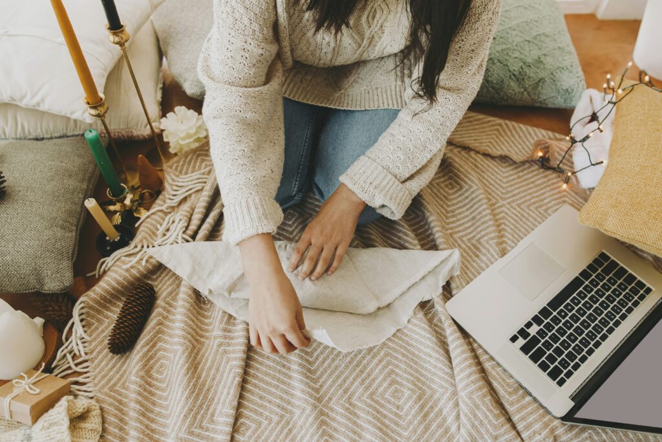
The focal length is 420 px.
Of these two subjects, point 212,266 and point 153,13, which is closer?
point 212,266

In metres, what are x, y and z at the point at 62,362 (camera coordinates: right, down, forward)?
(-0.49, 0.26, 0.77)

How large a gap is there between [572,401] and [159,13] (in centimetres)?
130

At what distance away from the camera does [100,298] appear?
823 millimetres

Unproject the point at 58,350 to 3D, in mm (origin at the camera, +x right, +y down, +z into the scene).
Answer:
(-509, 242, 784)

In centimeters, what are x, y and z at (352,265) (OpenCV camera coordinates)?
(4, 9, 83)

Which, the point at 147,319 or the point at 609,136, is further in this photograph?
the point at 609,136

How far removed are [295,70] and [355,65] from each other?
5.1 inches

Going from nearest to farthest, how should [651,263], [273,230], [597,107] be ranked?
[273,230]
[651,263]
[597,107]

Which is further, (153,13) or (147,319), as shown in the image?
(153,13)

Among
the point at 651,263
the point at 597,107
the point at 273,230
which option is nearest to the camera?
the point at 273,230

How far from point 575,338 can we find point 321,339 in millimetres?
451

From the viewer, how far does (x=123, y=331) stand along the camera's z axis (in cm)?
77

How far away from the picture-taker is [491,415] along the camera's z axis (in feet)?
2.32

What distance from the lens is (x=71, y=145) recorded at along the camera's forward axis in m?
0.94

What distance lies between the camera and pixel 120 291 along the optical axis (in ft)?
2.76

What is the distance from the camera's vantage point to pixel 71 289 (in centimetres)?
85

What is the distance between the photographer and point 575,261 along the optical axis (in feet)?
2.72

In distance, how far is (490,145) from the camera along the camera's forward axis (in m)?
1.10

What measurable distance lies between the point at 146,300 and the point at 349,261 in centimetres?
40

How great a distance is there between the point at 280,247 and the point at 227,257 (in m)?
0.10

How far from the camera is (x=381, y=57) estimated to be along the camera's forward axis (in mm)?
862

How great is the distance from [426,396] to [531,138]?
74 cm
